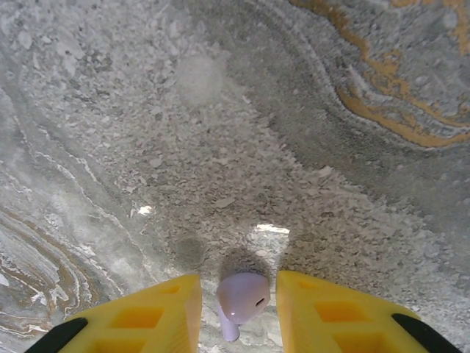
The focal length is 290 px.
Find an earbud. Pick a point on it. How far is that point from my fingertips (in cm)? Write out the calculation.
Where the fingertips would meet: at (239, 285), depth ≈ 9.4 cm
Earbud: at (244, 294), depth ≈ 9.0 cm
Ahead = object depth - fingertip depth = 9.0 - 9.4 = -0.4 cm
Right of the fingertips ≈ 0.1 cm
Down from the fingertips ≈ 0.1 cm
Total distance = √(ahead² + right² + down²) = √((-0.4)² + 0.1² + 0.1²) = 0.4 cm
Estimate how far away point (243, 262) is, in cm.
9.2
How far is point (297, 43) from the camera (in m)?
0.063
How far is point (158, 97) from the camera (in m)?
0.074
